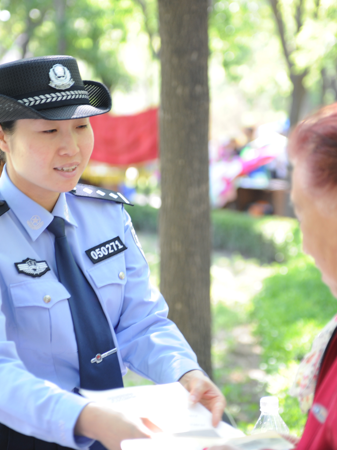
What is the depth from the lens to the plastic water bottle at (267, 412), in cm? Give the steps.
Edge pixels: (250, 432), (289, 432)
True span parallel to the image plane ≈ 14.5 cm
Span in pixels = 289 − 250 = 39 px
Focal length ≈ 580 px
Distance from the camera = focal length × true span / span in pixels = 580 × 14.5 / 39 = 215.6 cm
